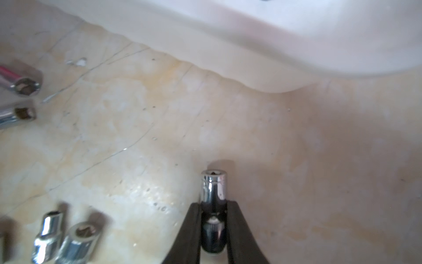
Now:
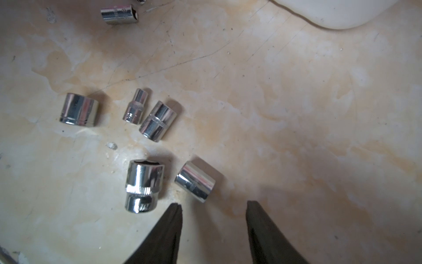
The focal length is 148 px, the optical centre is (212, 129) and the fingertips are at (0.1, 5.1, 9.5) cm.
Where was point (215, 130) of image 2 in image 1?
[152, 238]
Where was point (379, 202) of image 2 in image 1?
out of view
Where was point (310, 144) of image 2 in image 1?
[264, 233]
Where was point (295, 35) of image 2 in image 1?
[232, 101]
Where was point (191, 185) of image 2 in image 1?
out of view
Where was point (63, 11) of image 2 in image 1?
out of view
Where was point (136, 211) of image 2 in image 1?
out of view
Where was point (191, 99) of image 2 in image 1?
[118, 205]
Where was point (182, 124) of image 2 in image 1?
[112, 238]
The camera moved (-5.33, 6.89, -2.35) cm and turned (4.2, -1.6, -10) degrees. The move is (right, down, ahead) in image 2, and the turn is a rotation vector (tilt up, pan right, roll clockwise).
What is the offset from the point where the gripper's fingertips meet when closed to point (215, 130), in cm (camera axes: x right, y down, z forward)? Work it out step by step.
In image 1: (152, 238)
Lens distortion: small
With the camera's turn undone = (152, 238) rotated by (-4.2, 1.6, 10) degrees = (134, 241)
Disparity in y = 241 - 130 = 111 px
Pixels from centre = 241 - 129 = 112 px
Depth = (focal length × move down - pixels from centre × move ahead) / disparity = (148 × 6.89 - 112 × (-2.35)) / 111 = (1019.72 - (-263.2)) / 111 = 1282.92 / 111 = 11.6 cm
Right of the camera = (x - centre x) × depth / focal length = (215 - 212) × 11.6 / 148 = 0.2 cm
Down from the camera = (y - centre y) × depth / focal length = (130 - 129) × 11.6 / 148 = 0.1 cm
From the fingertips = (right, down, depth) - fingertips = (0.2, 0.1, 11.6) - (0.1, 5.1, 9.5) = (0.1, -5.0, 2.1) cm
Between the fingers? no
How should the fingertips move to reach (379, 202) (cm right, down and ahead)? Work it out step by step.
In image 1: out of view, so can't triangulate
Depth by eye ≈ 11.5 cm
Right of the camera ≈ 13.0 cm
Down from the camera ≈ 5.3 cm
From the fingertips = (right, down, depth) - fingertips = (13.0, 5.3, 11.5) - (0.1, 5.1, 9.5) = (12.9, 0.2, 2.0) cm
Between the fingers? no
